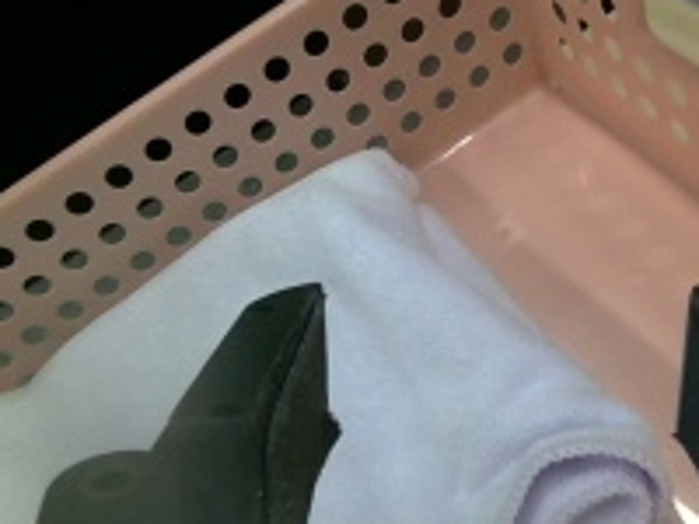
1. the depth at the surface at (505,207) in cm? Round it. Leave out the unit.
26
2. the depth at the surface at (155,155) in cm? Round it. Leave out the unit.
25
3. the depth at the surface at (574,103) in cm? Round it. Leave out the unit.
28
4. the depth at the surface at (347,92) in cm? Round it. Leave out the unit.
26
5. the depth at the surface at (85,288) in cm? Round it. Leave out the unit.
27
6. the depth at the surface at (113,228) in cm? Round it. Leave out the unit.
27
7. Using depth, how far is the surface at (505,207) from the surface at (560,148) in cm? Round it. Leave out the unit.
3
